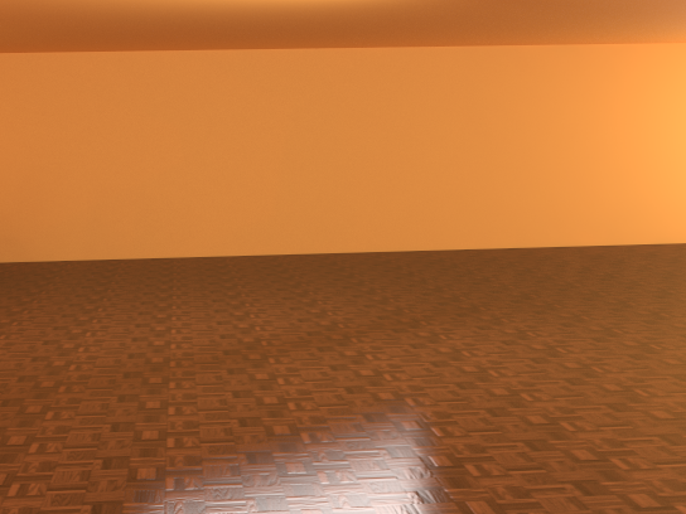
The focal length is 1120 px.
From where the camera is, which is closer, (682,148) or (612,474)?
(612,474)

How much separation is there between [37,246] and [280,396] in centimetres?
547

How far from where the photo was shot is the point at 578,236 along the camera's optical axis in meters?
9.71

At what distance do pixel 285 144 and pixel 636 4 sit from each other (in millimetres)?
3398

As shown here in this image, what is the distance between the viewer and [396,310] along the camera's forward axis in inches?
243

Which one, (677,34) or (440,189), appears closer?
(677,34)

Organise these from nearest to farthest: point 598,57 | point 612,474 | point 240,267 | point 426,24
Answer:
point 612,474 < point 426,24 < point 240,267 < point 598,57

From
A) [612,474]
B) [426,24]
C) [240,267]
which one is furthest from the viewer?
[240,267]

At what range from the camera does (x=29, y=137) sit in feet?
29.4

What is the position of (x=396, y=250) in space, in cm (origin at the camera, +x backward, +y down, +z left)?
(-949, -6, -45)

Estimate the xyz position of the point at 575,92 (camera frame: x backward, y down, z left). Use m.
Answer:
(-9.58, -1.40, -1.97)

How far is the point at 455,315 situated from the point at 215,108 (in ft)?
12.8

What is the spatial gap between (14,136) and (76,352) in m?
4.42

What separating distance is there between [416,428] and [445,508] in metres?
0.78

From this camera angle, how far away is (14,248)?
9.02m

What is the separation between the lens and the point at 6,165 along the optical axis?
895cm

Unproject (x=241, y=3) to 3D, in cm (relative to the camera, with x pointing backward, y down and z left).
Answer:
(-615, -142, 56)

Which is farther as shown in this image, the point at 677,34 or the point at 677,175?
the point at 677,175

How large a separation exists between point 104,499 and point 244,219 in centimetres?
642

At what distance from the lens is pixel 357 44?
8.98 m

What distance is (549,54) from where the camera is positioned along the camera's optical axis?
31.2ft

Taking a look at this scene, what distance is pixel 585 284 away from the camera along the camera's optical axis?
7.20 m

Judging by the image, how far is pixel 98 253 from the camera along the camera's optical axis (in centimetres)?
913
